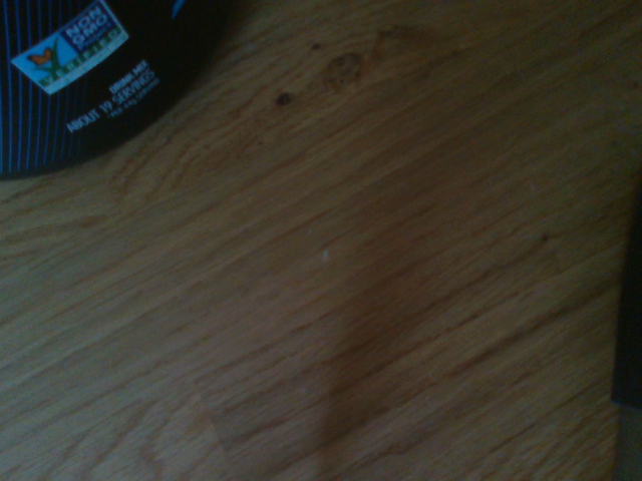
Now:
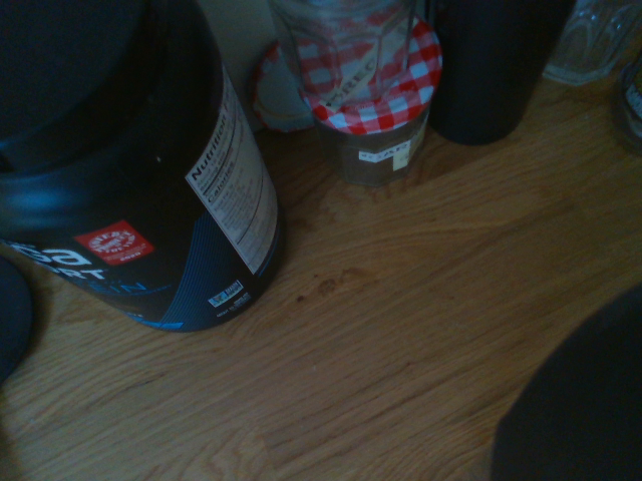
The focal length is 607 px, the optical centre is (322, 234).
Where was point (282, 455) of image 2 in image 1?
[260, 458]
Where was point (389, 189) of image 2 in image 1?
out of view
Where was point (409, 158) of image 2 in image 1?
out of view
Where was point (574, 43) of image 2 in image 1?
out of view
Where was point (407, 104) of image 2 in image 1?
out of view
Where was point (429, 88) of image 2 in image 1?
out of view
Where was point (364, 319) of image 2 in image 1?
[436, 140]
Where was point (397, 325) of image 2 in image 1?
[513, 151]
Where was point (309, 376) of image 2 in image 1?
[314, 274]
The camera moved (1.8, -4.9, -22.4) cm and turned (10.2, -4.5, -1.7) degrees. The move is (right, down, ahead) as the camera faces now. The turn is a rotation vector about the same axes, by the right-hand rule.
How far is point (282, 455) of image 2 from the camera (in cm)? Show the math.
In image 1: (260, 458)
Lens distortion: small
Corrected for the turn = (260, 458) rotated by (-10.2, 4.5, 1.7) degrees = (296, 588)
Disparity in y = 588 − 455 = 133 px
Pixels from centre = 588 − 234 = 354 px
Depth = (focal length × move down − pixels from centre × move ahead) ÷ disparity = (607 × (-4.9) − 354 × (-22.4)) ÷ 133 = (-2974.3 − (-7929.6)) ÷ 133 = 4955.3 ÷ 133 = 37.3 cm
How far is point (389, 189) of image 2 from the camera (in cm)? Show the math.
In image 1: out of view, so can't triangulate
Depth by eye ≈ 42.3 cm
